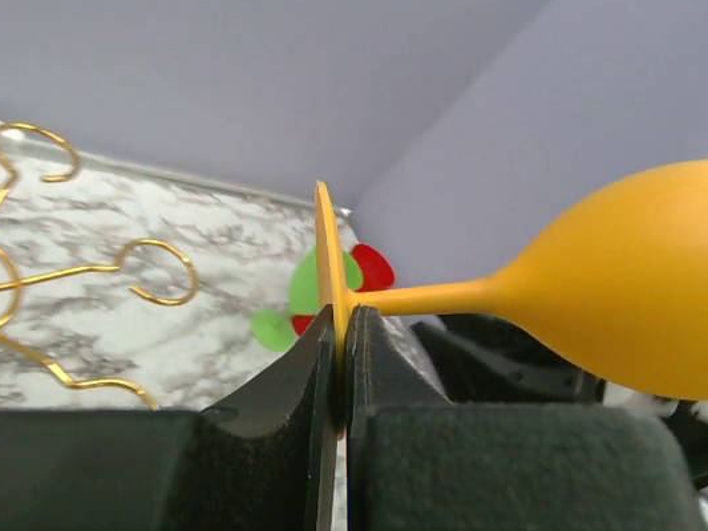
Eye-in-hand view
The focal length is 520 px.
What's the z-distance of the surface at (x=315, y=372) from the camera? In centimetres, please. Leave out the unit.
9.5
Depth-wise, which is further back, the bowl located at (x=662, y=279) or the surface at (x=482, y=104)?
surface at (x=482, y=104)
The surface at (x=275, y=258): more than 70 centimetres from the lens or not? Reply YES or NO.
YES
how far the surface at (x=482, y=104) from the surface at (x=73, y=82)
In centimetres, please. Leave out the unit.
70.3
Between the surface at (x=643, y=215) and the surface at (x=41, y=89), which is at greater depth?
surface at (x=41, y=89)
